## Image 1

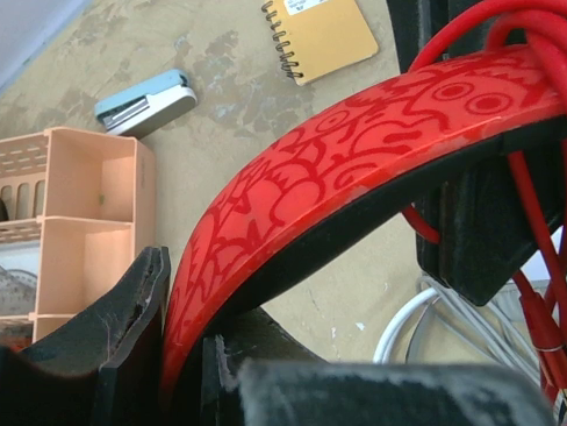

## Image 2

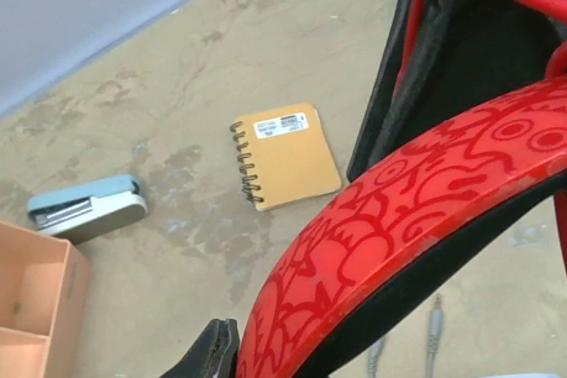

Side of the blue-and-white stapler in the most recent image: left.
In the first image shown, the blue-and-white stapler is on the left.
